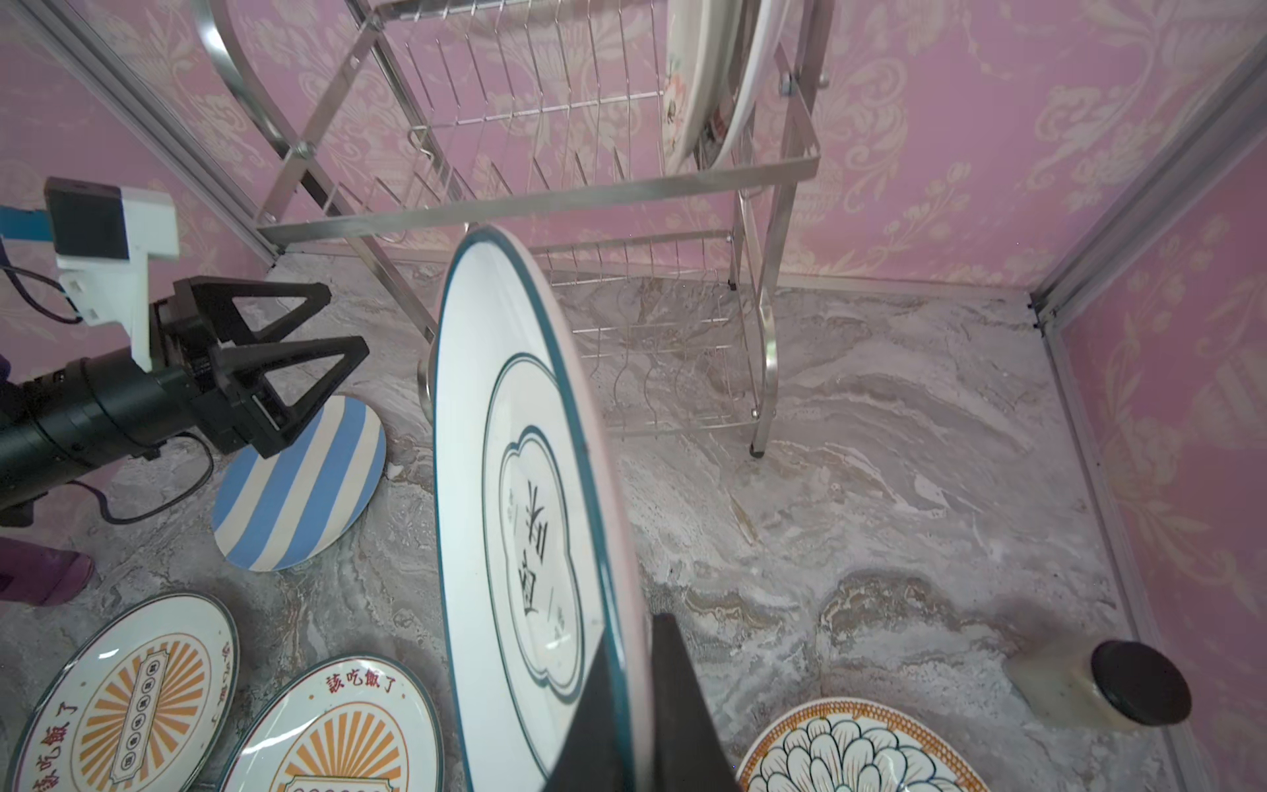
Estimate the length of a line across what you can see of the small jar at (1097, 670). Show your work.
True size ≈ 5.7 cm
Edges: (1094, 728), (1100, 638)
Size in the image = √((1100 − 1094)² + (728 − 638)²) = 90 px
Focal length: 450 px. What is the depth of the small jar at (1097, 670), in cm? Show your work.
Distance from the camera = focal length × true size / size in the image = 450 × 5.7 / 90 = 28.5 cm
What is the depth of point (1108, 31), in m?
0.360
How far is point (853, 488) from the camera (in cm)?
46.0
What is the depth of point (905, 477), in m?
0.459
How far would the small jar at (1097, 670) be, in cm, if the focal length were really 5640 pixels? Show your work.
Distance from the camera = focal length × true size / size in the image = 5640 × 5.7 / 90 = 357.2 cm
